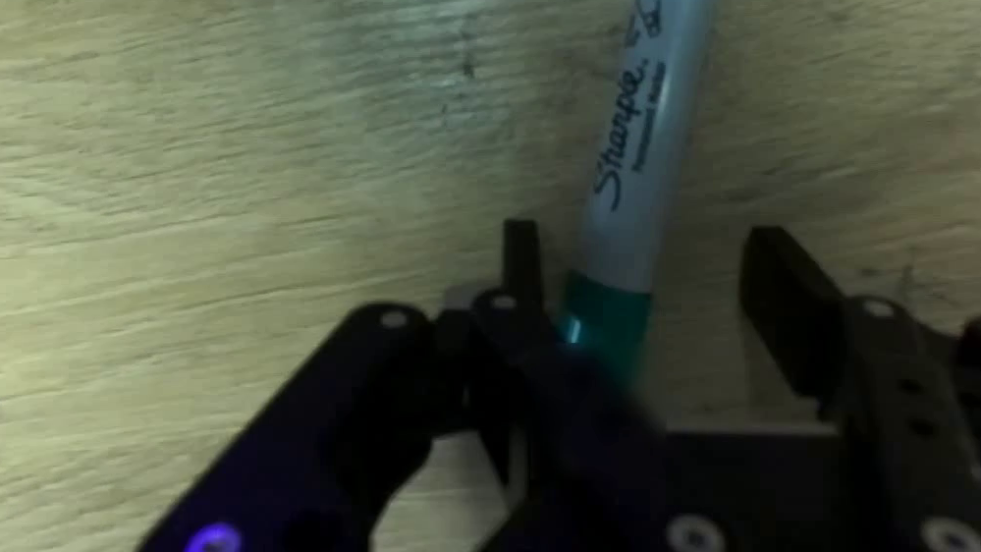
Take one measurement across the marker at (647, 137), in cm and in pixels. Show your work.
Real span ~ 1.9 cm
Edge pixels: (604, 128), (684, 145)
Span in pixels = sqrt((684 - 604)**2 + (145 - 128)**2) = 82 px
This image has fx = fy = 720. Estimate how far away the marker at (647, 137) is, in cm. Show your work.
Distance = focal length * real span / span in pixels = 720 * 1.9 / 82 = 16.7 cm
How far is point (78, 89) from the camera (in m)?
0.187
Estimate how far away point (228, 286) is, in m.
0.191
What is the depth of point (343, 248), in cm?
18.8
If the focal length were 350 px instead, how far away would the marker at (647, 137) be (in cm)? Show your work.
Distance = focal length * real span / span in pixels = 350 * 1.9 / 82 = 8.1 cm
